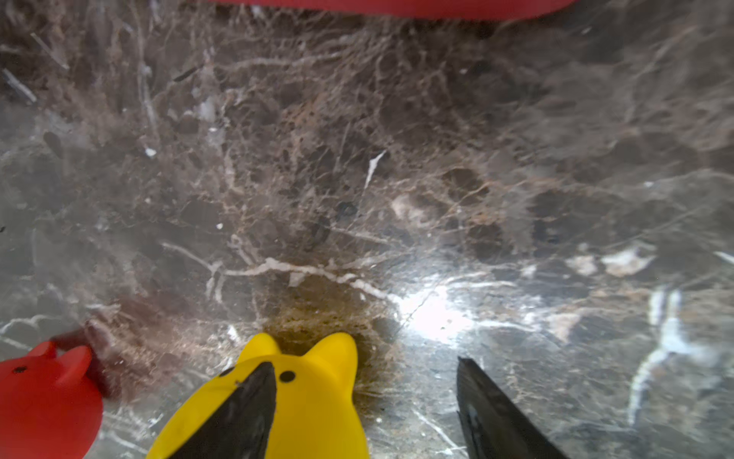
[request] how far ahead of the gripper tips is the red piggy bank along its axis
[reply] approx. 0.067 m
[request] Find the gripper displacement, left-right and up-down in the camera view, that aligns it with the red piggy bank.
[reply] left: 0.266 m, then down: 0.149 m
